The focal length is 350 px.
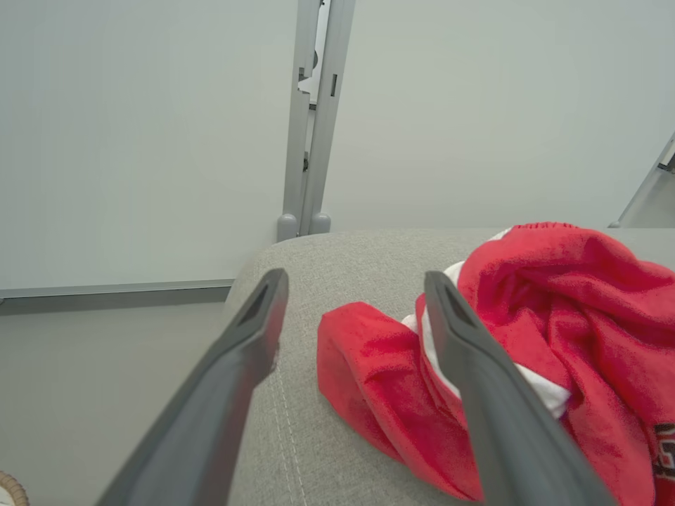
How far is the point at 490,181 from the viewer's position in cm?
79.7

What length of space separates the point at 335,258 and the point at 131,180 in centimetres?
41.0

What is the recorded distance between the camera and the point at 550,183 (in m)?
0.85

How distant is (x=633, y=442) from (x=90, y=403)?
0.68m

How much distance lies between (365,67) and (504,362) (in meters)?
0.61

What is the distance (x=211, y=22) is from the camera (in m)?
0.49

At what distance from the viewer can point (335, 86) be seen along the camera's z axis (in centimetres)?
59.2

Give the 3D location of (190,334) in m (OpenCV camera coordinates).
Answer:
(-0.295, 0.164, 0.694)

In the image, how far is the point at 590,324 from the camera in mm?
144

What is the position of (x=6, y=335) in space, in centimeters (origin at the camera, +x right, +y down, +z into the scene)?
(-60.7, 15.2, 61.9)

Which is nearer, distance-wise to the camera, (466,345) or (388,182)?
(466,345)

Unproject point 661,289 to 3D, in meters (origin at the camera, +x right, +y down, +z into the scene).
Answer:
(0.131, 0.015, 0.133)

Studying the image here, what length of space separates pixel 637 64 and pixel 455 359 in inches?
39.35

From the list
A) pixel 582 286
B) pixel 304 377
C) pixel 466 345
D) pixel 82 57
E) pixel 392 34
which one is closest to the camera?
pixel 466 345

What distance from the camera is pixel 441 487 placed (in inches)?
6.65

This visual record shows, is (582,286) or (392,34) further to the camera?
(392,34)

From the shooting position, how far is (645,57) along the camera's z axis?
2.342 ft

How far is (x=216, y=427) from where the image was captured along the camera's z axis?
6.4 cm

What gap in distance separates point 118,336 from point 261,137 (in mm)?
466

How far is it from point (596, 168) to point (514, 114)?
339 mm

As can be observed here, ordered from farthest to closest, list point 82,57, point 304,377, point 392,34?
point 392,34, point 82,57, point 304,377

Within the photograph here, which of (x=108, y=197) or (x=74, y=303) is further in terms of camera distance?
(x=74, y=303)

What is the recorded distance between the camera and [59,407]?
0.53 metres
